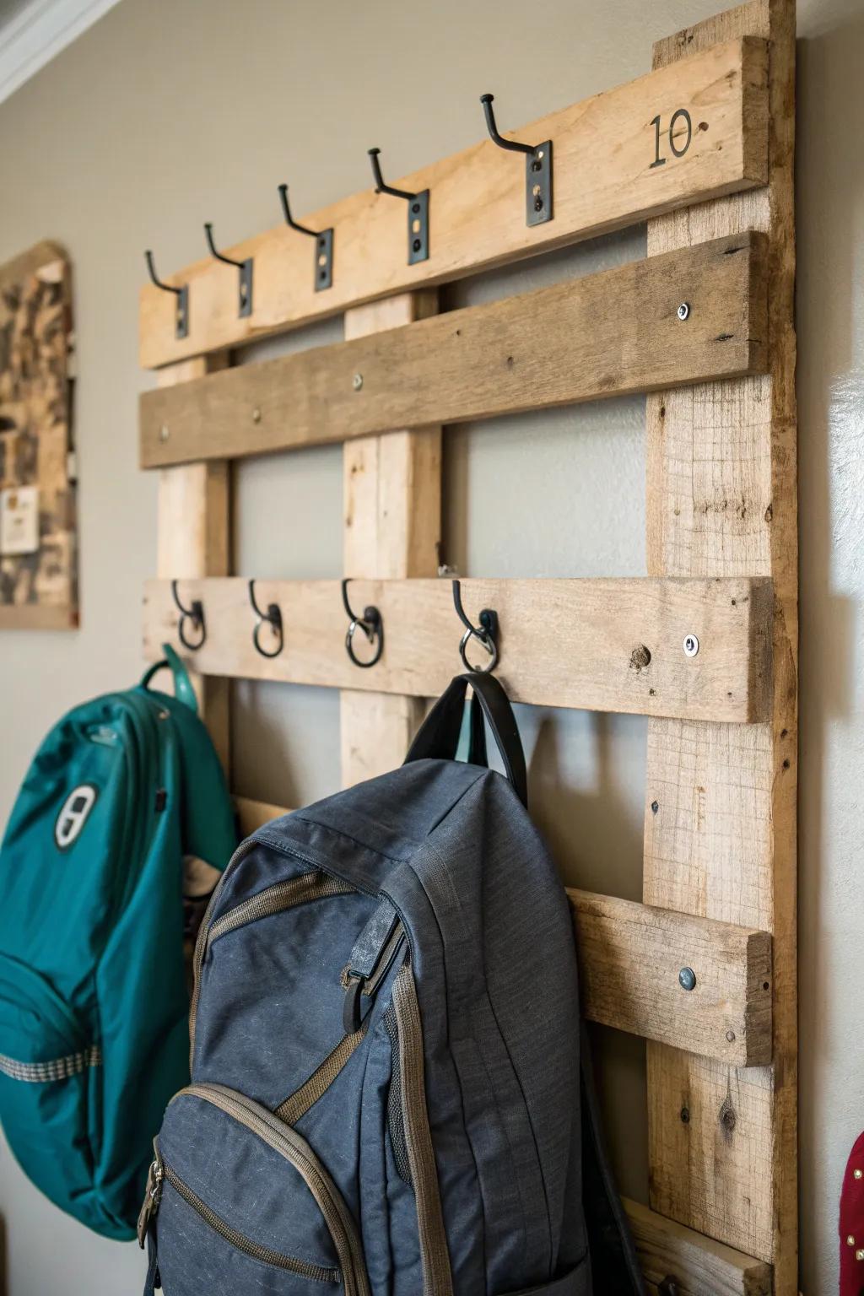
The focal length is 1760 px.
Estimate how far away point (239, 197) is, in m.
2.046
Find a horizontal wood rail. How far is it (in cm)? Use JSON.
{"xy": [488, 205], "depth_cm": 162.3}
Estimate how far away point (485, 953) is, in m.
1.460
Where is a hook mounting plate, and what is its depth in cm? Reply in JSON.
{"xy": [537, 184], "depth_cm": 157.3}
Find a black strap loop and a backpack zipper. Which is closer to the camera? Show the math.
Black strap loop: at (451, 727), depth ~ 164.9 cm
Backpack zipper: at (239, 1237), depth ~ 147.1 cm
Comparison: 147.1 < 164.9
Closer to the camera: backpack zipper
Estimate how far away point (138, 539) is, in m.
2.264
